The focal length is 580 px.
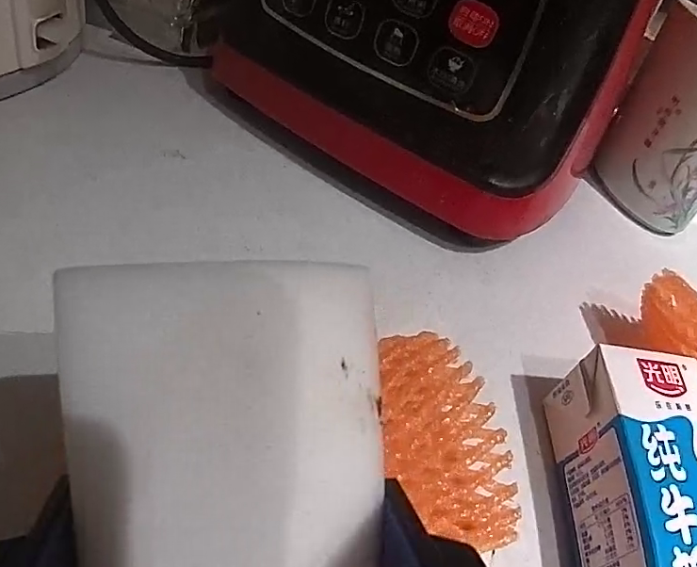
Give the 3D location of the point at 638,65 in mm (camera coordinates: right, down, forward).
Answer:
(189, -140, 319)

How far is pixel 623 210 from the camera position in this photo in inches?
13.96

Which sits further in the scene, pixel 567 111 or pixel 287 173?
pixel 287 173

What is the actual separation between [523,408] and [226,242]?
0.455ft

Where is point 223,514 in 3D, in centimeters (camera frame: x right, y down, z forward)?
(-2.1, 4.0, 9.4)

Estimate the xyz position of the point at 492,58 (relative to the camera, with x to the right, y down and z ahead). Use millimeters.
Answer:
(61, -90, 218)

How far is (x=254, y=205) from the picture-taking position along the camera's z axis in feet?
0.839

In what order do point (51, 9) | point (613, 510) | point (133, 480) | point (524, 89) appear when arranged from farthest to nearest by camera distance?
1. point (51, 9)
2. point (524, 89)
3. point (613, 510)
4. point (133, 480)

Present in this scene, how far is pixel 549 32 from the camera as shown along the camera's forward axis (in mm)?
206

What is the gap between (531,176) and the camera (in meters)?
0.244

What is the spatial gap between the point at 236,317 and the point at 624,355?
0.162 metres

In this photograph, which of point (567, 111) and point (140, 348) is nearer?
point (140, 348)

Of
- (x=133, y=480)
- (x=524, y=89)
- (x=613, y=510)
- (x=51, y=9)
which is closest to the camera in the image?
(x=133, y=480)

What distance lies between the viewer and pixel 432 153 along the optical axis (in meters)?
0.246

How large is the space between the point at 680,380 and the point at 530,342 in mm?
71

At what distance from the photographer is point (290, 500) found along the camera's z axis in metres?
0.098

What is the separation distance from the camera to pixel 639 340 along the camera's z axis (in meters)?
0.276

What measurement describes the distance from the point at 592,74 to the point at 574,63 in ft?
0.040

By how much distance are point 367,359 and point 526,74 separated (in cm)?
16.4

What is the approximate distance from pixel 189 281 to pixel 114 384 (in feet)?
0.072

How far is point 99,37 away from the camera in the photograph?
0.327 meters

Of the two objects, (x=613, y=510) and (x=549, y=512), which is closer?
(x=613, y=510)

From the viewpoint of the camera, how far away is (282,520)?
97 mm
